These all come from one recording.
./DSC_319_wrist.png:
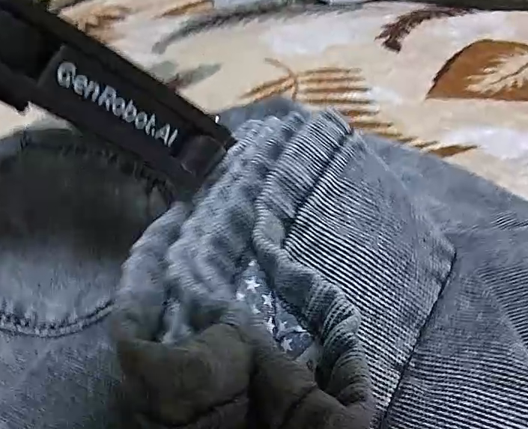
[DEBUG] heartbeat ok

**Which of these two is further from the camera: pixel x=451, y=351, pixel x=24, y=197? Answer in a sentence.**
The farther one is pixel x=24, y=197.

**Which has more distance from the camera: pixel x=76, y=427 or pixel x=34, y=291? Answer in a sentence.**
It's pixel x=34, y=291.

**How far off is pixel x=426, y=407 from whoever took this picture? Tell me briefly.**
Somewhere near 4.6 inches.

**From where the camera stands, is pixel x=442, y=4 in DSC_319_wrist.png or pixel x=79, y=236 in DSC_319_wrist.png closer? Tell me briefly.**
Pixel x=79, y=236 in DSC_319_wrist.png.

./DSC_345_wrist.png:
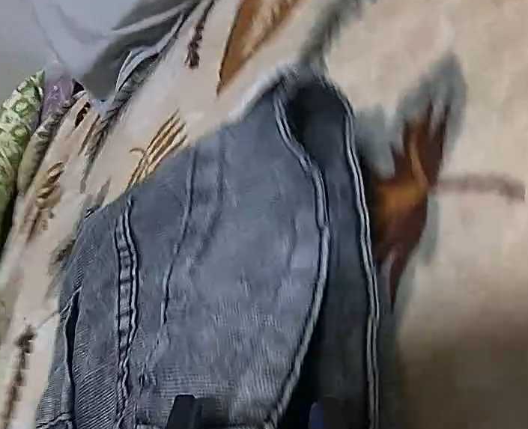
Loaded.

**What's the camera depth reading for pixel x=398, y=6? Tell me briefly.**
Depth: 9.5 inches.

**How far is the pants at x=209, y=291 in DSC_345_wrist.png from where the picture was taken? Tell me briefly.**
Roughly 6.3 inches.

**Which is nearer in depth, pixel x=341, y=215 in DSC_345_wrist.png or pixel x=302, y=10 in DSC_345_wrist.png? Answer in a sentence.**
Pixel x=341, y=215 in DSC_345_wrist.png is nearer the lens.

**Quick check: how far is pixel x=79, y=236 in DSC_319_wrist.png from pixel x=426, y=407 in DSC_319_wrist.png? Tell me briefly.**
About 6.3 inches apart.

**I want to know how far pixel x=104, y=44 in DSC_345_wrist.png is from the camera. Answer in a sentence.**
Its depth is about 20.8 inches.

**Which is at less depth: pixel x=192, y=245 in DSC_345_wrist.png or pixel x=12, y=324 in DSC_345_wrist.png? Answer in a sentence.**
The closer one is pixel x=192, y=245 in DSC_345_wrist.png.

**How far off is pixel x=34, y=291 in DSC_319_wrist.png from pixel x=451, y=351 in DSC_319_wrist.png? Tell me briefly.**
Straight line: 6.5 inches.

